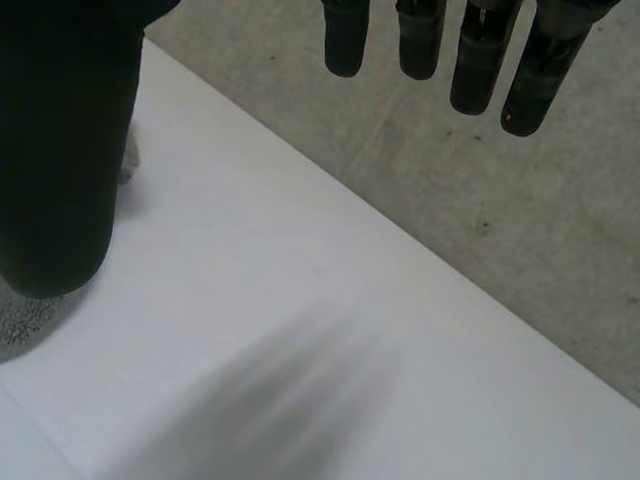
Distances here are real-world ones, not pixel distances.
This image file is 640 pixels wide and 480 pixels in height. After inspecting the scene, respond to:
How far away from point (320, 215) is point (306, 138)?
0.21m

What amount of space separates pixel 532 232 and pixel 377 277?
0.24 metres

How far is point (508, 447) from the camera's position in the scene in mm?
404

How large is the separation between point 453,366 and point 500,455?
3.59 inches

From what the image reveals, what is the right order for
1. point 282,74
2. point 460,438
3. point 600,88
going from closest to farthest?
point 460,438 < point 600,88 < point 282,74

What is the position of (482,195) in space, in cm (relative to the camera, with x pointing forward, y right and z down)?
(63.1, 22.3, -6.0)

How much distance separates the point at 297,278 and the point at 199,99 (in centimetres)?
40.9

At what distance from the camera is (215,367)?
32.0 cm

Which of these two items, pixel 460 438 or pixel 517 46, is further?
pixel 517 46

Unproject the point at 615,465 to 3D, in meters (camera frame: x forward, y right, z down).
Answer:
(0.466, 0.303, 0.231)

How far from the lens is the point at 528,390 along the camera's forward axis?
1.624ft

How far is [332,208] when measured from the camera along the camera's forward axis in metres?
0.62

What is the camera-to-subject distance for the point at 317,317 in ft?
1.36

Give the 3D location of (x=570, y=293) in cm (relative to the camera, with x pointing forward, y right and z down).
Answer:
(60.3, 33.0, 7.1)

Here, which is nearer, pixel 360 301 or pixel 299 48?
pixel 360 301

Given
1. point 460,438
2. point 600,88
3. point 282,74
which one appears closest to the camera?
point 460,438

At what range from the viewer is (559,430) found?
46.5 centimetres

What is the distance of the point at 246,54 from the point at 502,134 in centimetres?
43.3

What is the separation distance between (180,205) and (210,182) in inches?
2.68

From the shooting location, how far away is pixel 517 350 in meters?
0.56

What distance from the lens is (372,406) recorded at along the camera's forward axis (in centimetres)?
36.1

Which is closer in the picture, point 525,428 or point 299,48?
point 525,428

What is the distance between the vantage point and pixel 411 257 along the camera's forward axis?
61.6 centimetres
